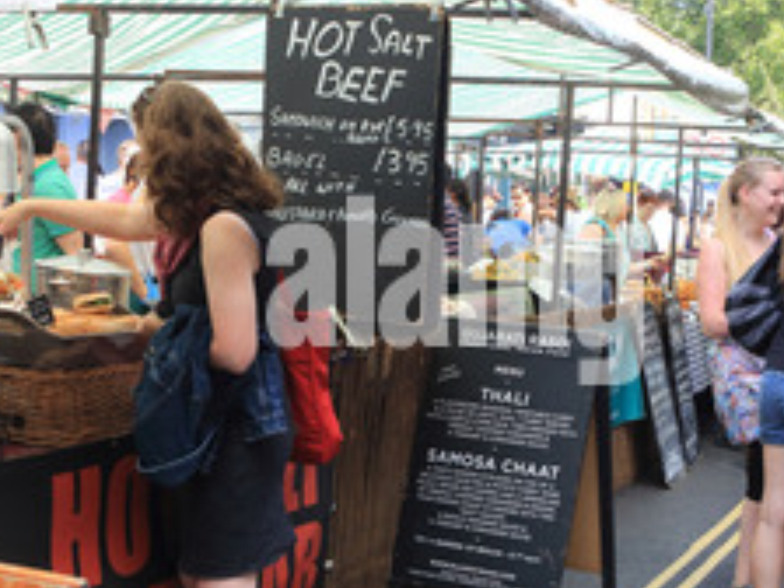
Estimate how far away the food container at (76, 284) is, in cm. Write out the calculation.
Edge pixels: (34, 281), (130, 284)
Real size ≈ 35.7 cm
Size in pixels = √((130 - 34)² + (284 - 281)²) = 96 px
Focal length ≈ 1410 px
Depth = focal length · real size / size in pixels = 1410 · 35.7 / 96 = 524.3 cm
